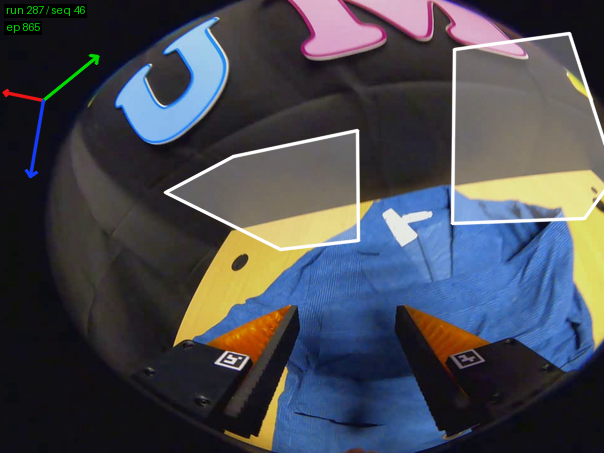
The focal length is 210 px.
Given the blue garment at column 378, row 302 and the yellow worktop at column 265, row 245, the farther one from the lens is the yellow worktop.
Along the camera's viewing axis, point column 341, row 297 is 24 centimeters out.
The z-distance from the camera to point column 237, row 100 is 25 centimeters.
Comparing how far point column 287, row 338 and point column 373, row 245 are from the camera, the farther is point column 373, row 245.
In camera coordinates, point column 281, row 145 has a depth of 32 centimeters.
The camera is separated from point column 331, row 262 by 31 centimeters.
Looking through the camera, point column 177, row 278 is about 64 centimeters away.
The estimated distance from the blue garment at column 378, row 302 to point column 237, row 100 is 38 centimeters.
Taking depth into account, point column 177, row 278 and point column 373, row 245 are 72 centimeters apart.
